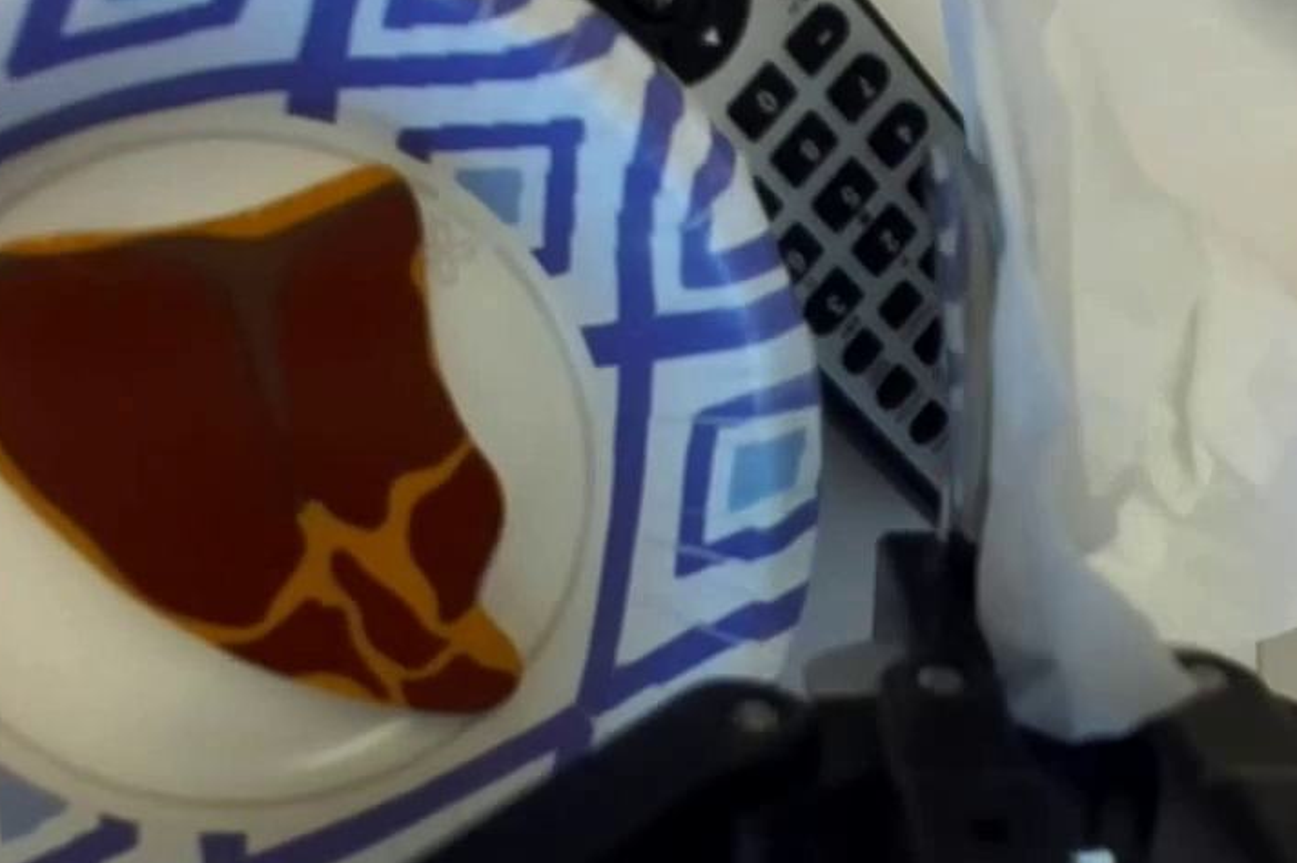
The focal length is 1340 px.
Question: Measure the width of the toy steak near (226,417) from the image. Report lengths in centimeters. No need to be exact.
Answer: 6 cm

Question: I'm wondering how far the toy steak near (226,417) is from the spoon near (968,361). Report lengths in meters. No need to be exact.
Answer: 0.11 m

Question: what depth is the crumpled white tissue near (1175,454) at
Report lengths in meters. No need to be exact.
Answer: 0.15 m

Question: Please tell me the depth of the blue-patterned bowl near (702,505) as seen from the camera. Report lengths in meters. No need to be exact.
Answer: 0.21 m

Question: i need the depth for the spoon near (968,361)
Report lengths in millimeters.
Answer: 154 mm

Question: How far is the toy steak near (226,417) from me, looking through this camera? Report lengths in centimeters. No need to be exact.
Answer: 19 cm

